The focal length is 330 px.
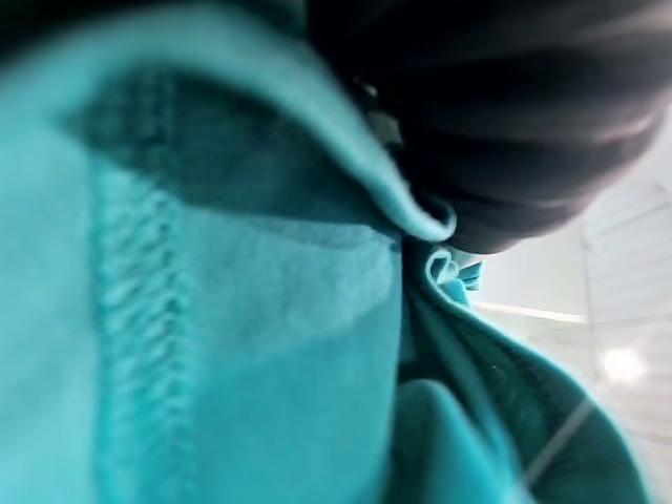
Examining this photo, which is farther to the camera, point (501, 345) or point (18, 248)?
point (501, 345)

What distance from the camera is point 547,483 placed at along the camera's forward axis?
6.9cm

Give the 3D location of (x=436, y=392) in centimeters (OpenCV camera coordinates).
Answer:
(2.0, 2.6, 7.1)

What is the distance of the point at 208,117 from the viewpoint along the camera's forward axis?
62mm

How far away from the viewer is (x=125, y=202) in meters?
0.064

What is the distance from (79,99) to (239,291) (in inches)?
1.72

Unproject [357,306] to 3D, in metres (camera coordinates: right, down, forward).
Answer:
(0.003, 0.008, 0.074)

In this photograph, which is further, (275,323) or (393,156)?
(393,156)

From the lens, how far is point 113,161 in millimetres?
63

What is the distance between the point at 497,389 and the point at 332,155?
0.067m

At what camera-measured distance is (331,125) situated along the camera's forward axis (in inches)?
2.57

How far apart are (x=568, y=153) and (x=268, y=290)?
0.066 meters

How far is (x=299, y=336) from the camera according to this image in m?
0.066

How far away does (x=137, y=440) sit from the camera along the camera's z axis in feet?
0.160

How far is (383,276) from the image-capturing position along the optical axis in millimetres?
83

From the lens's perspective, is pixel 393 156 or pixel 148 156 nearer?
pixel 148 156

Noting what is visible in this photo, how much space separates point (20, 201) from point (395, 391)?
0.242ft

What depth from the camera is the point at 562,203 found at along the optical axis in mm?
79

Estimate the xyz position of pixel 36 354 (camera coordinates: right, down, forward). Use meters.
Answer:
(-0.050, 0.013, 0.053)
